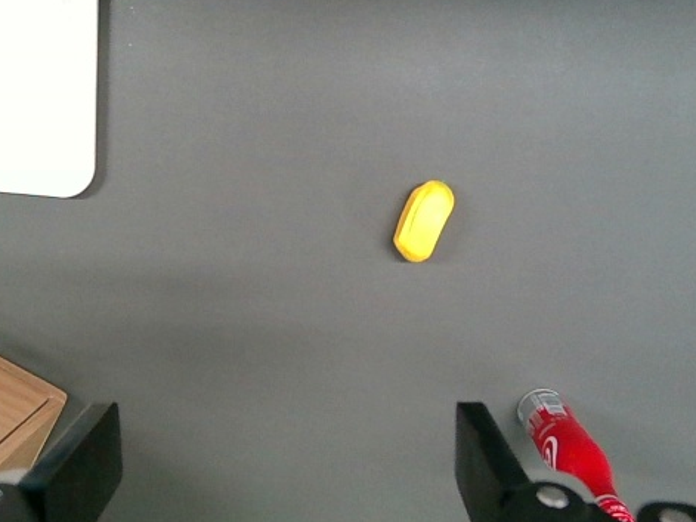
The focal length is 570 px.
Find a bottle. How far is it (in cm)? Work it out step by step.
Pixel: (568, 447)
Edge pixels: (565, 471), (598, 445)
Span in pixels = √((598 − 565)² + (471 − 445)²) = 42 px
Physical span ≈ 3.9 cm
Depth = focal length × physical span / span in pixels = 570 × 3.9 / 42 = 52.9 cm
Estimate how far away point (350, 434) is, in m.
0.629
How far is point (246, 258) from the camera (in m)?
0.597
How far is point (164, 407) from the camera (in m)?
0.628
